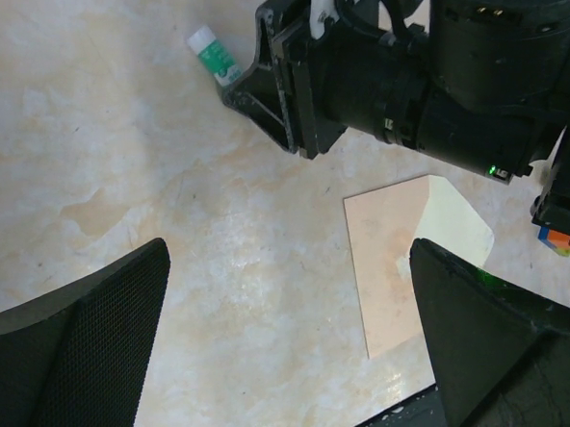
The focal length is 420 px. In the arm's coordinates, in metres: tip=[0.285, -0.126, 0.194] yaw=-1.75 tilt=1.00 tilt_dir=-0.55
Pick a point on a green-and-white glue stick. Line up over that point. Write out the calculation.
Green-and-white glue stick: at (205, 44)
Going straight down, the gripper lands at: (171, 229)
Offset right in the image ≈ 0.018 m
Offset up in the image ≈ 0.134 m
Image right, in the arm's axes = (cos(yaw), sin(yaw)) = (cos(-1.75), sin(-1.75)) = (-0.178, -0.984)
Image up, in the arm's axes = (-sin(yaw), cos(yaw)) = (0.984, -0.178)
Move = offset right * image right + offset up * image up = 0.018 * (-0.178, -0.984) + 0.134 * (0.984, -0.178) = (0.129, -0.042) m
Target = tip + move = (0.285, -0.126) + (0.129, -0.042) = (0.414, -0.168) m
Length of the move = sqrt(0.129^2 + (-0.042)^2) = 0.136 m
Already lined up (within 0.02 m)? 0.136 >= 0.02, so no
